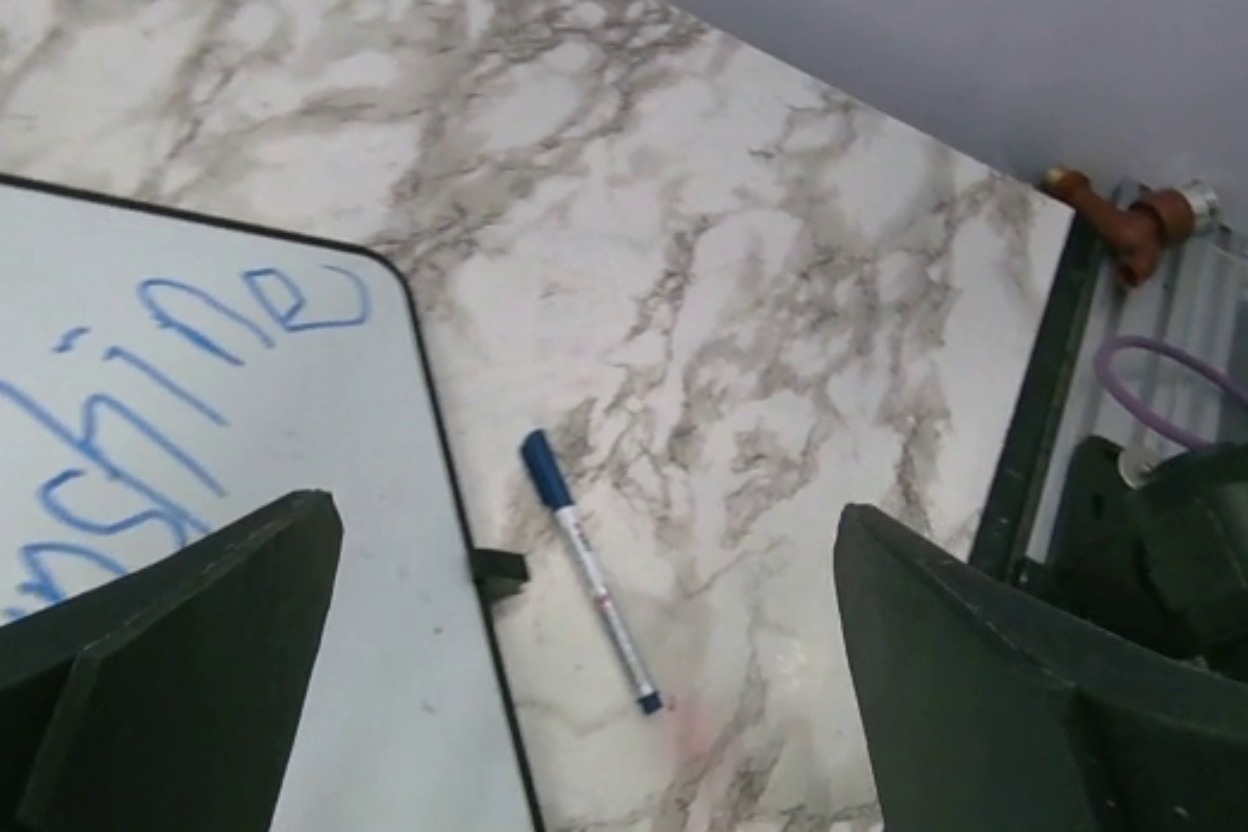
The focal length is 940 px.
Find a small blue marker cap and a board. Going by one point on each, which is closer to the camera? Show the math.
Small blue marker cap: at (537, 449), depth ~ 45.3 cm
Board: at (89, 377), depth ~ 33.5 cm
Compare the depths: 33.5 < 45.3
Closer to the camera: board
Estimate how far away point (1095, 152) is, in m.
0.61
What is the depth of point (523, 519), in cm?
44.5
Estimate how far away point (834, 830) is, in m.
0.41
